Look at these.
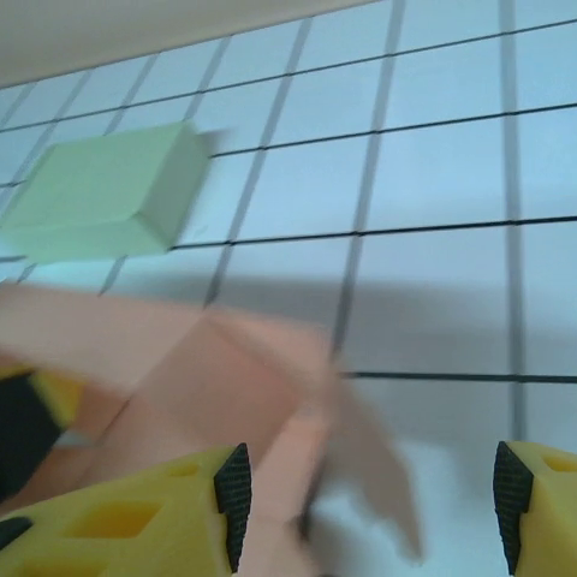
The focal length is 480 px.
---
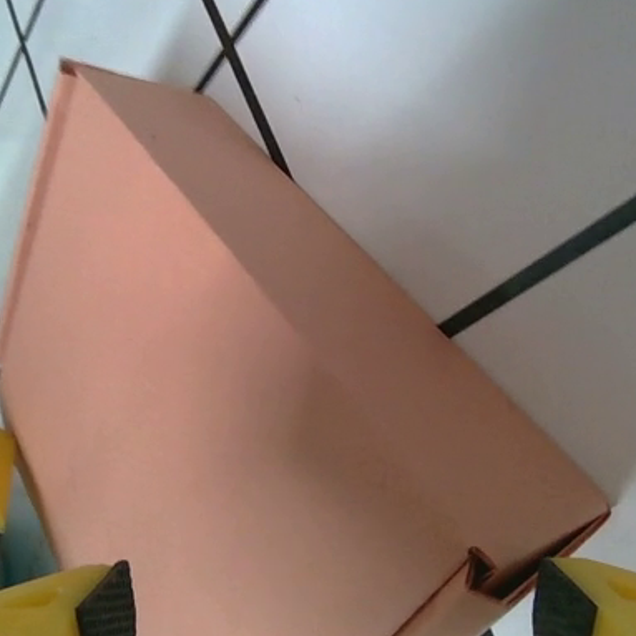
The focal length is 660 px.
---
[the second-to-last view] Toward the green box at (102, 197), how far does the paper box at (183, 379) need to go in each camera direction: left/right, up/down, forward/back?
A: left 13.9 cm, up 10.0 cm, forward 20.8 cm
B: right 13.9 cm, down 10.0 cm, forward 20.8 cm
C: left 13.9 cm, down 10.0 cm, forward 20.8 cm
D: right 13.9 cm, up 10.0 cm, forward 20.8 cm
A: left 13.9 cm, up 10.0 cm, forward 20.8 cm

